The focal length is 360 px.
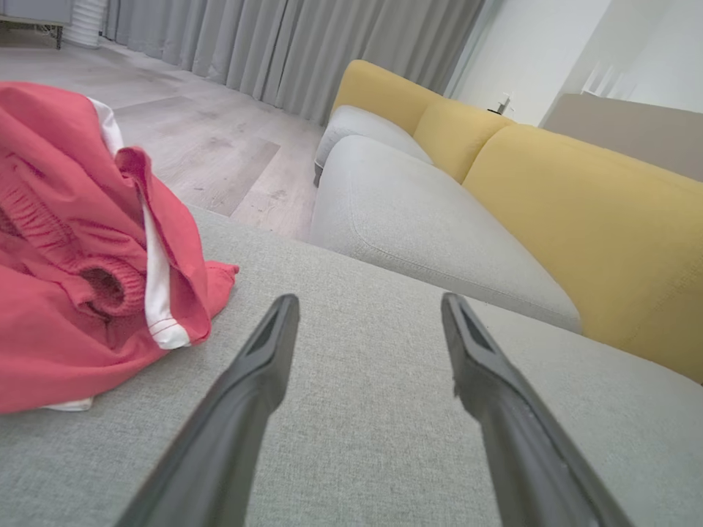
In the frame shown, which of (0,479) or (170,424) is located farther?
(170,424)

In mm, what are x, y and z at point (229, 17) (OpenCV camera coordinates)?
(-1036, -2097, 3122)

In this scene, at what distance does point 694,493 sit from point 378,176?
829 millimetres

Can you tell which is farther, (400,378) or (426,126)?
(426,126)

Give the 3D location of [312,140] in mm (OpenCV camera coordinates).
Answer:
(-291, -927, 2756)

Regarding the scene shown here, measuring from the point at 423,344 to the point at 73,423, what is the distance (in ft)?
0.827

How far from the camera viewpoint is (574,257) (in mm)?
859

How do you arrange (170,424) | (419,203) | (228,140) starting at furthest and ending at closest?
(228,140) > (419,203) > (170,424)

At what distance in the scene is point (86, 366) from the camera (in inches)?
6.95

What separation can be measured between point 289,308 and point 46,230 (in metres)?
0.173

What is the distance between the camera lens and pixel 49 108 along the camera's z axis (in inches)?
7.51

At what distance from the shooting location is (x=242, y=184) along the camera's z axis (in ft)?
4.987

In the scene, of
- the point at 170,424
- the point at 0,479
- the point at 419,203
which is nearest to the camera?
the point at 0,479

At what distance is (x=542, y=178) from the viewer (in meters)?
1.098

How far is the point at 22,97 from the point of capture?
186 millimetres

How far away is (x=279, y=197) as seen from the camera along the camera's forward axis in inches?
61.02

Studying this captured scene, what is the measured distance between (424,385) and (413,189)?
28.36 inches

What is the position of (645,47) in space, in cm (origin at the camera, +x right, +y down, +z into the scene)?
(137.3, -101.4, 157.5)

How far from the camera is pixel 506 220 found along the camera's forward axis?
1201 millimetres

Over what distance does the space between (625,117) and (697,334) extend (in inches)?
37.97

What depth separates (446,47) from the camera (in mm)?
3279

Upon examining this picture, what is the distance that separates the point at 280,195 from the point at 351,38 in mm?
2395

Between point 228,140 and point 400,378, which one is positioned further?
point 228,140
